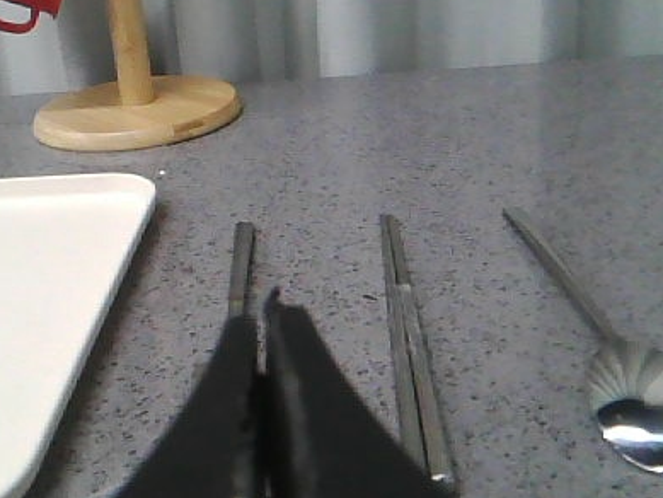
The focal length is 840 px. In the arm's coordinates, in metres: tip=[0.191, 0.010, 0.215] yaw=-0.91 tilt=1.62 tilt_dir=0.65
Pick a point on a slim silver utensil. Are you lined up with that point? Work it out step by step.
Slim silver utensil: at (421, 427)
Where the gripper would land if it went straight down: below the picture
Error right in the picture: about 0.038 m
Error up in the picture: about 0.127 m
Picture right, in the arm's axes = (cos(yaw), sin(yaw)) = (cos(-0.91), sin(-0.91)) = (0.614, -0.790)
Picture up, in the arm's axes = (-sin(yaw), cos(yaw)) = (0.790, 0.614)
Move = error right * picture right + error up * picture up = 0.038 * (0.614, -0.790) + 0.127 * (0.790, 0.614) = (0.124, 0.048) m
Goal = tip + move = (0.191, 0.010) + (0.124, 0.048) = (0.315, 0.058) m
Distance to move = sqrt(0.124^2 + 0.048^2) = 0.133 m
Lined up (within 0.02 m)? 0.133 >= 0.02, so no
